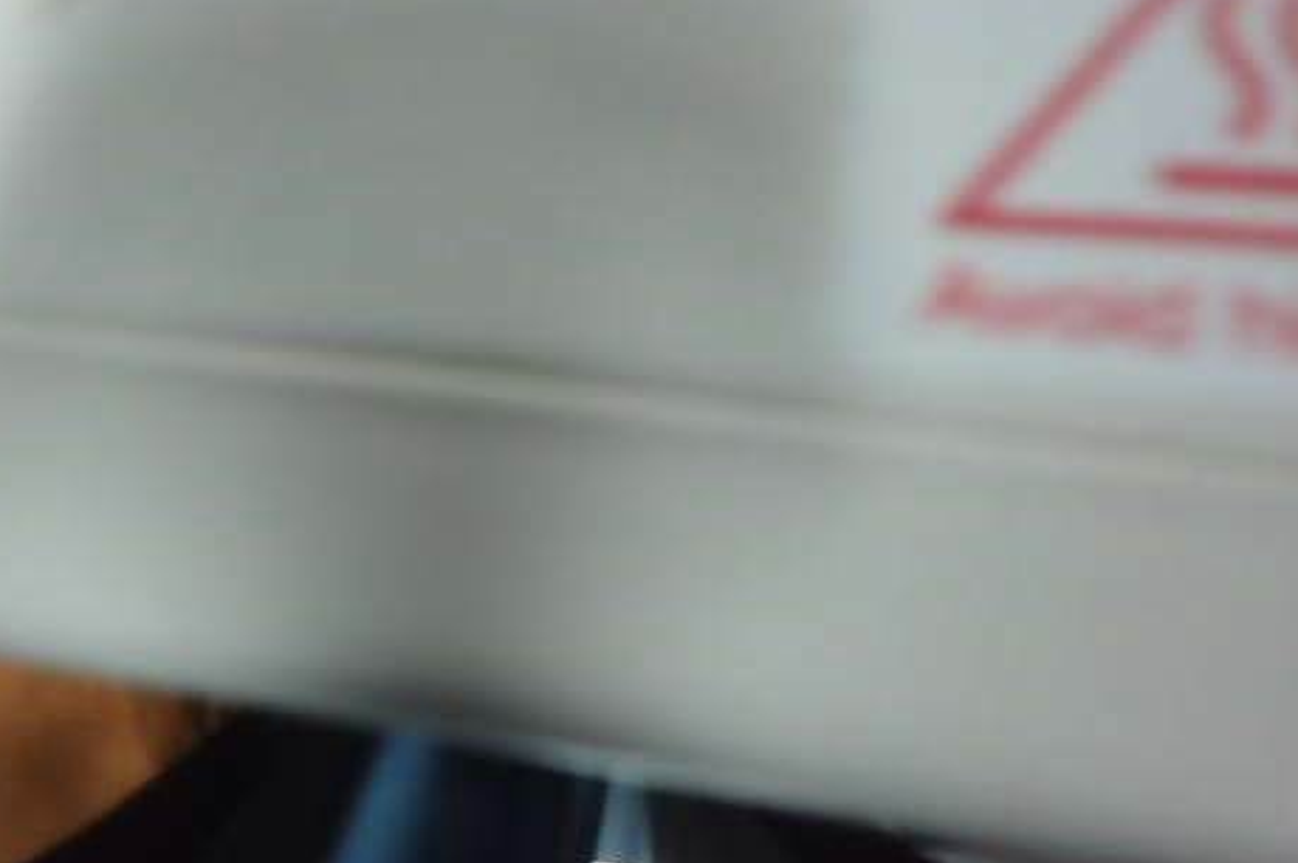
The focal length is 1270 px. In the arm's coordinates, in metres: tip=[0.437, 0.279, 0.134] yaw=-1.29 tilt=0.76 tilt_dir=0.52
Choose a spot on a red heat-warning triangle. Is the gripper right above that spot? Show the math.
Red heat-warning triangle: at (1226, 71)
Where the gripper would land: (484, 706)
Error right in the picture ≈ 0.055 m
Error up in the picture ≈ 0.023 m
Picture right, in the arm's axes = (cos(yaw), sin(yaw)) = (cos(-1.29), sin(-1.29)) = (0.277, -0.961)
Picture up, in the arm's axes = (-sin(yaw), cos(yaw)) = (0.961, 0.277)
Move = error right × picture right + error up × picture up = 0.055 × (0.277, -0.961) + 0.023 × (0.961, 0.277) = (0.037, -0.046) m
New position = tip + move = (0.437, 0.279) + (0.037, -0.046) = (0.474, 0.233) m
Length of the move = √(0.037² + (-0.046)²) = 0.059 m
Lined up (within 0.02 m)? 0.059 ≥ 0.02, so no
